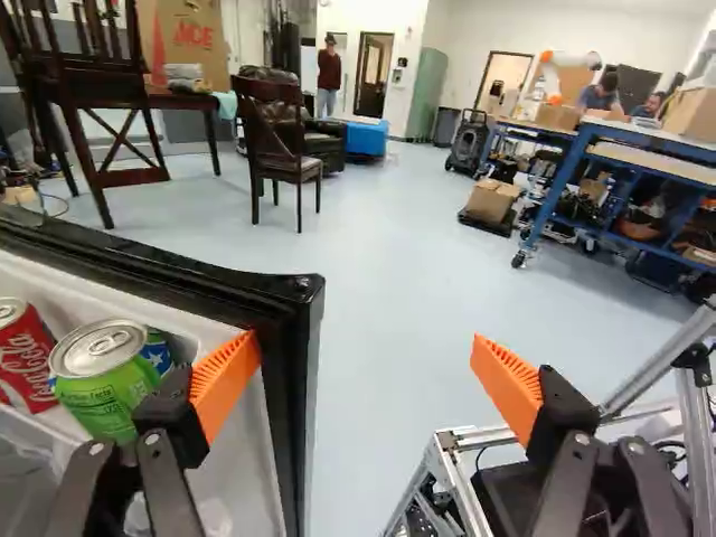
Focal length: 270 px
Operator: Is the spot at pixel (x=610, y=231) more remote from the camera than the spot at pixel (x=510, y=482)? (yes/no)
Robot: Yes.
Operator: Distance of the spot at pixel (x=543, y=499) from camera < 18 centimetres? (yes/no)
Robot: Yes.
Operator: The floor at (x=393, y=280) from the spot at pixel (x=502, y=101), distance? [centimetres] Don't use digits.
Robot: Seven hundred twenty-nine centimetres.
